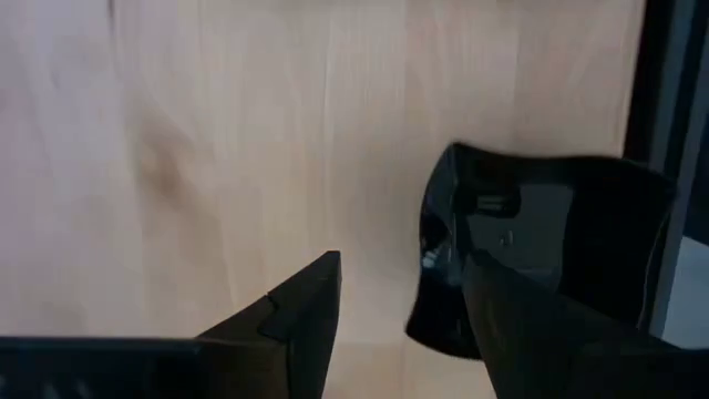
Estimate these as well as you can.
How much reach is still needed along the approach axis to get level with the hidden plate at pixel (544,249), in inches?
2.2 in

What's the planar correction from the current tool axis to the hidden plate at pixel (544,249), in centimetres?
right by 7.8 cm / down by 2.3 cm

